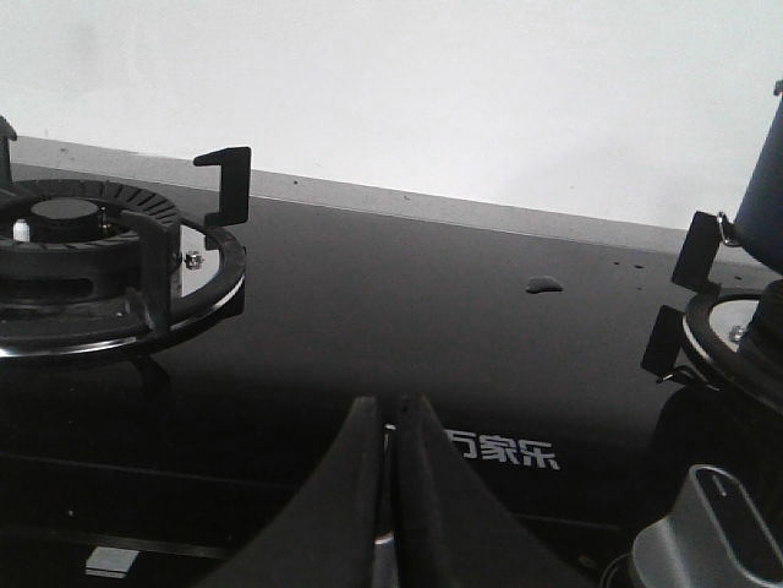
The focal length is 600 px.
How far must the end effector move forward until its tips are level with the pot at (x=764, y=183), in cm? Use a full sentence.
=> The forward distance from the fingertips along the tool axis to the pot at (x=764, y=183) is 20.9 cm.
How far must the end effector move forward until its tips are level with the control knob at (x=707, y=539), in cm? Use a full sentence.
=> The forward distance from the fingertips along the tool axis to the control knob at (x=707, y=539) is 2.9 cm.
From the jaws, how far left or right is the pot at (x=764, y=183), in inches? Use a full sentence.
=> Laterally, the pot at (x=764, y=183) lies away from the gripper tips by 7.7 in right.
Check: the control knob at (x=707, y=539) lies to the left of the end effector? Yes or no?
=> No.
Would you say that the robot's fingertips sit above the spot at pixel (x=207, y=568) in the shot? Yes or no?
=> Yes.
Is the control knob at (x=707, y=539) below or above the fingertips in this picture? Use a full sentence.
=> In the picture, the control knob at (x=707, y=539) is below the fingertips.
